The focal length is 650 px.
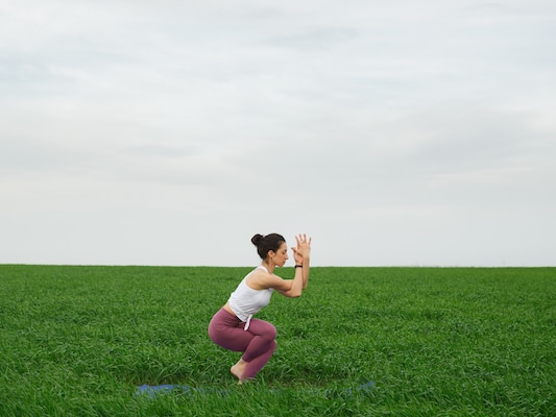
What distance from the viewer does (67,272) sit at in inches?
1182

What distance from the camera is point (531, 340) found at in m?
11.8

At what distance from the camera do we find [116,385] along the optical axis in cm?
821

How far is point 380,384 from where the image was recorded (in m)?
7.99

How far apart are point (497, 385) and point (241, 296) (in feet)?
10.6

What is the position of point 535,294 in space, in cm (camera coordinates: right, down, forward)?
(826, 276, 2064)

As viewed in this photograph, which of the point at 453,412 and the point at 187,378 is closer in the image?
the point at 453,412

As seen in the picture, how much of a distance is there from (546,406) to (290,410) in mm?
2908

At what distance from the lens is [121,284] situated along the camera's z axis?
77.5 ft

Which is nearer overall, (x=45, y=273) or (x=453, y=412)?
(x=453, y=412)

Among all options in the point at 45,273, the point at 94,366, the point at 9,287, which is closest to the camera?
the point at 94,366

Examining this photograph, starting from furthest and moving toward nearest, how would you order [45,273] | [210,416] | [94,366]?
[45,273]
[94,366]
[210,416]

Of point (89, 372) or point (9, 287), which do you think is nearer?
point (89, 372)

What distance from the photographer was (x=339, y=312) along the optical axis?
1526cm

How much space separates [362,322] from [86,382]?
677 centimetres

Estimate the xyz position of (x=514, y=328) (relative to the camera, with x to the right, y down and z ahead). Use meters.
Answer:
(4.95, 2.52, 13.47)

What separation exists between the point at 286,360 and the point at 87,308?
8402 mm

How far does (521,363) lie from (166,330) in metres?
6.21

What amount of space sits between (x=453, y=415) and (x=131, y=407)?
328 centimetres

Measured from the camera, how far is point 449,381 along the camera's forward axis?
26.4 ft

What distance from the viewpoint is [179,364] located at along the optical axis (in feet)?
30.1

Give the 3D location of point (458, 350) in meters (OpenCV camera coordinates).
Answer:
(2.92, 2.30, 10.44)

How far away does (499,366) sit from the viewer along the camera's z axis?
9.13 meters
